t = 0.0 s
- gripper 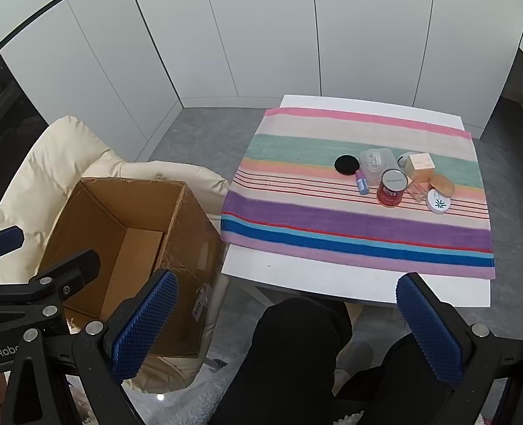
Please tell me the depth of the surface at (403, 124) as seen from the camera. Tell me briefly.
23.6 inches, roughly.
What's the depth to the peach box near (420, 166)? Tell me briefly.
Around 18.6 inches.
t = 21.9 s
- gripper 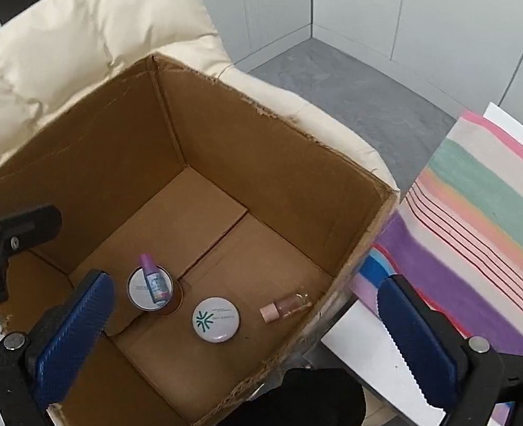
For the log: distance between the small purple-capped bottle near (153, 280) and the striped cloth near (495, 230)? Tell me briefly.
My estimate is 18.0 inches.
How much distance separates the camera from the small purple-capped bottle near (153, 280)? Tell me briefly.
About 12.8 inches from the camera.
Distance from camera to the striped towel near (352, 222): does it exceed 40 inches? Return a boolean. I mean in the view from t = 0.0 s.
False
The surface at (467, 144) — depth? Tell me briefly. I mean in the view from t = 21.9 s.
17.2 inches or so.
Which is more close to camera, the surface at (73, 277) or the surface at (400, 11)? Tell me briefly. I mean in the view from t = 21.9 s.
The surface at (73, 277) is in front.
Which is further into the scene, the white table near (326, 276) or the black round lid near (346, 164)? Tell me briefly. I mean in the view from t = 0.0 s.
Probably the black round lid.
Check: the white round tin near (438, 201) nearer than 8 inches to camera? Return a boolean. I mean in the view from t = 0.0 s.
False
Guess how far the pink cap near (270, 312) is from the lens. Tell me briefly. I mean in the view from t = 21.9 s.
Looks like 14.7 inches.
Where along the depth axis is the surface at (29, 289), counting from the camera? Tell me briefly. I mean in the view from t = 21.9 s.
I'd say 10.0 inches.
